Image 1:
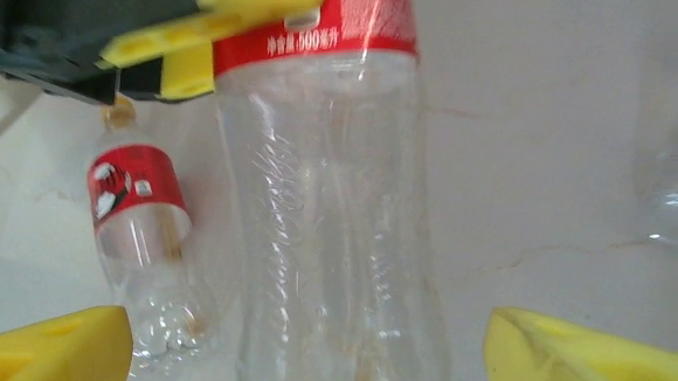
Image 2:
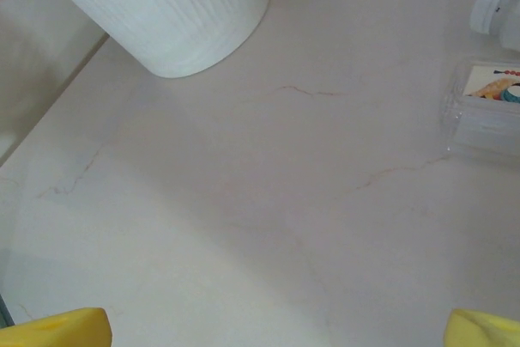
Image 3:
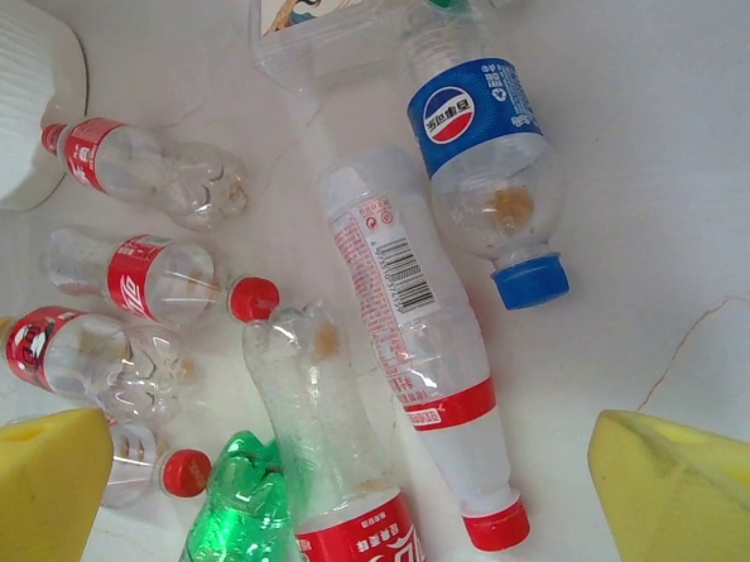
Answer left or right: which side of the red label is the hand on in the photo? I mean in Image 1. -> Right.
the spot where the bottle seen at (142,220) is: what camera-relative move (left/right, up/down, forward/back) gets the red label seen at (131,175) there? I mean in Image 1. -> 14 millimetres right, 31 millimetres down and 18 millimetres back.
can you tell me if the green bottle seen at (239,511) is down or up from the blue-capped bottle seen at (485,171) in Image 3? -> Down.
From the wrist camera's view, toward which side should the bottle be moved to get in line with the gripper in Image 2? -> Left.
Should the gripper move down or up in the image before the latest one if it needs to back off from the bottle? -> Down.
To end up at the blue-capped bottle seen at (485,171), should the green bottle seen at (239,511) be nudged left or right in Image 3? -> Right.
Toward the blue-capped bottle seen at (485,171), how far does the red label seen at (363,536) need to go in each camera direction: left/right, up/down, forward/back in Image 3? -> 55 millimetres right, 173 millimetres up and 15 millimetres back.
